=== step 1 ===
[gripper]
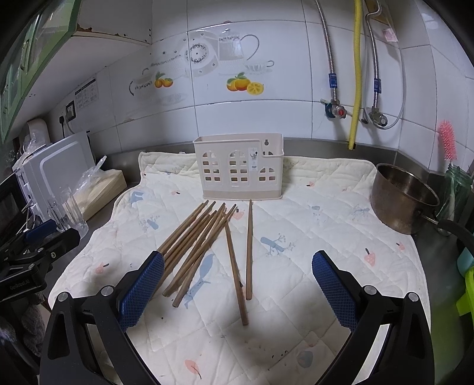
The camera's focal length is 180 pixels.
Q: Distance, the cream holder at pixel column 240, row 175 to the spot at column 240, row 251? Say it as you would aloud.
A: one hundred seventy-two millimetres
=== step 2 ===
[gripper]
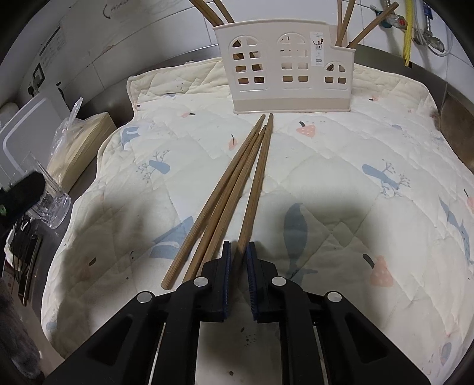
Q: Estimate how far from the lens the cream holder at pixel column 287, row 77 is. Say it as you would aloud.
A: one hundred ninety-seven millimetres
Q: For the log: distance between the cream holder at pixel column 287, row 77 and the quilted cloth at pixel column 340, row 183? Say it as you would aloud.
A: one hundred sixty-two millimetres
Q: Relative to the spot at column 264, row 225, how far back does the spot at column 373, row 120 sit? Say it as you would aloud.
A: sixty-four millimetres
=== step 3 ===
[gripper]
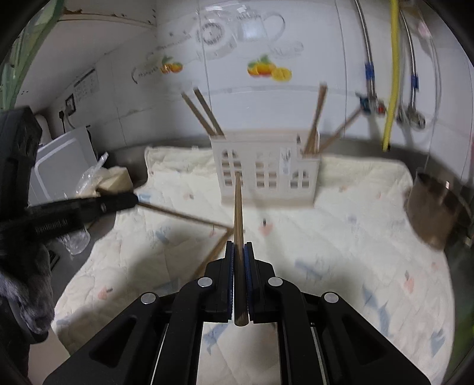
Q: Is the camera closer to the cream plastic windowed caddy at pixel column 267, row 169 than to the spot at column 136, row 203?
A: no
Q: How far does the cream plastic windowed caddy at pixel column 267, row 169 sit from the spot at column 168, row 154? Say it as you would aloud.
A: two hundred eighty-one millimetres
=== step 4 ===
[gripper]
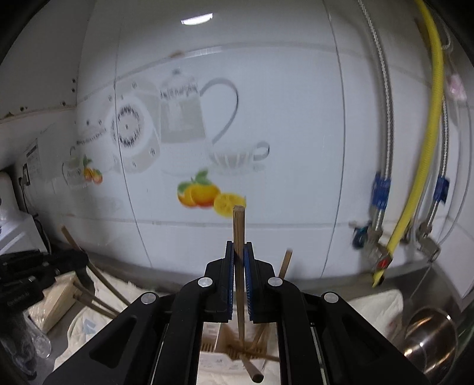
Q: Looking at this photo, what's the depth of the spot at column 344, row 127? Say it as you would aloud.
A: one hundred eighty-six millimetres
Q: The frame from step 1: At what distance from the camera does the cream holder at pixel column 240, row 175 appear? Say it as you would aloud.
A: three hundred ninety-one millimetres
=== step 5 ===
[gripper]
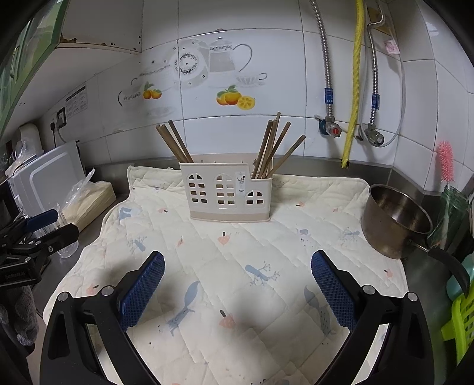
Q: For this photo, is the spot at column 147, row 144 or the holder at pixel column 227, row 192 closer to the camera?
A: the holder at pixel column 227, row 192
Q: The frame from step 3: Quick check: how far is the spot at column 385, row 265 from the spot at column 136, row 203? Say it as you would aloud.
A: three hundred forty-five millimetres
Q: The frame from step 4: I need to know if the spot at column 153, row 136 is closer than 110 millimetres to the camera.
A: no
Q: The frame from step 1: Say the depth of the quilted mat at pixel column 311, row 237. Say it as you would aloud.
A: two hundred ninety-nine millimetres
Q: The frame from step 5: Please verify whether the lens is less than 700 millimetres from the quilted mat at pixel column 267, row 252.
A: yes
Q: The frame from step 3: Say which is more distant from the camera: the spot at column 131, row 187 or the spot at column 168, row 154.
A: the spot at column 131, row 187
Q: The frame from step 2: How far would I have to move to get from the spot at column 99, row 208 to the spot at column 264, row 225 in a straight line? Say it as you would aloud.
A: two hundred six millimetres
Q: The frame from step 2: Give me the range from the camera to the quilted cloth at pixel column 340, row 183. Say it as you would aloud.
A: one hundred forty-four millimetres
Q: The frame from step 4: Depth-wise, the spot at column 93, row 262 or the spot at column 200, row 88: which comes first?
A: the spot at column 200, row 88
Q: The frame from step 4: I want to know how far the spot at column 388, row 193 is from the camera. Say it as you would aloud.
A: one hundred seventy millimetres
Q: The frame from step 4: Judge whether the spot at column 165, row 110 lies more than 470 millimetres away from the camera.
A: no
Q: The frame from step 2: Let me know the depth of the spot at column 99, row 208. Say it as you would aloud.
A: one hundred eighty-seven millimetres
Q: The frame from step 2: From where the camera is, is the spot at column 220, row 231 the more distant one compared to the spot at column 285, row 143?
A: no
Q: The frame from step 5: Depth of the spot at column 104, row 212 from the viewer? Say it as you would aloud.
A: four hundred eighty-eight millimetres
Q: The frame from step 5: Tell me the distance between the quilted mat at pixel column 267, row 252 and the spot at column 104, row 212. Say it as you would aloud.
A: five hundred nineteen millimetres
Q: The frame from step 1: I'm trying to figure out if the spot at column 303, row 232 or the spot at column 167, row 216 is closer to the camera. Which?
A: the spot at column 303, row 232
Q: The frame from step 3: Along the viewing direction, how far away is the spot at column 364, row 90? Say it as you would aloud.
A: two hundred eighty-eight millimetres
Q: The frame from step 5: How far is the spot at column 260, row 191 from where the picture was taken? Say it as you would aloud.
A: three hundred seventy-four millimetres
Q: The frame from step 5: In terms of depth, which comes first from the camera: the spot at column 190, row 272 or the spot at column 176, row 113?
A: the spot at column 190, row 272
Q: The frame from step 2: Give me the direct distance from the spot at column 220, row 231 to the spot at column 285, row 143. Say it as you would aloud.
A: one hundred twenty-two millimetres
